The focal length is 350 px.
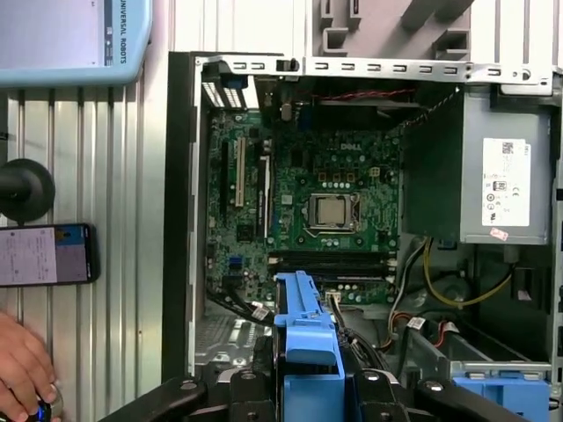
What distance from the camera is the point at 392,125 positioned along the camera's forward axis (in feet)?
1.209

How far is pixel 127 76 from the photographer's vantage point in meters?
0.421

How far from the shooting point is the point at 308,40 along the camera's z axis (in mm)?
458

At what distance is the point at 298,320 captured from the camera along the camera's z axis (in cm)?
14.2

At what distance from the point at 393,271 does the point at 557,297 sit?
0.168 m

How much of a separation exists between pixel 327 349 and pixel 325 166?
34.5 centimetres

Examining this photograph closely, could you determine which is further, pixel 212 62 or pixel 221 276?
pixel 221 276

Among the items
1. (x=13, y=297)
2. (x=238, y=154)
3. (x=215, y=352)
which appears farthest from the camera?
(x=13, y=297)

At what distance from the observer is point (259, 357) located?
128 millimetres

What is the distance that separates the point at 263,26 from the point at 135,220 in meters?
0.307

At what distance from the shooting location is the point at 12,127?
0.458m

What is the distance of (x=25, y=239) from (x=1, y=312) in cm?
10.7

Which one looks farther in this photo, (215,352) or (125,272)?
(125,272)

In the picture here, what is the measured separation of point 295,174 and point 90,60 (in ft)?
0.950

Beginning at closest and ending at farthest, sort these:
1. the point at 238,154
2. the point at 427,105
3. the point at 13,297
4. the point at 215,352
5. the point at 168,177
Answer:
the point at 168,177
the point at 215,352
the point at 427,105
the point at 238,154
the point at 13,297

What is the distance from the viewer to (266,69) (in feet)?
0.948

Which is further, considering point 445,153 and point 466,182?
point 445,153

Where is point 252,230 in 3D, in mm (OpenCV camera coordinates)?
(-37, 20, 442)

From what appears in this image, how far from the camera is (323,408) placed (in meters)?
0.116

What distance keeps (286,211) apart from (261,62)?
0.657 feet

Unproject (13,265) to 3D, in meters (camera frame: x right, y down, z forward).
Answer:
(-0.349, 0.067, 0.448)

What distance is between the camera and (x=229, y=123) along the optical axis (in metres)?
0.444

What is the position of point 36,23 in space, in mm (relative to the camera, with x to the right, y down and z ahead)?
(-306, -239, 430)
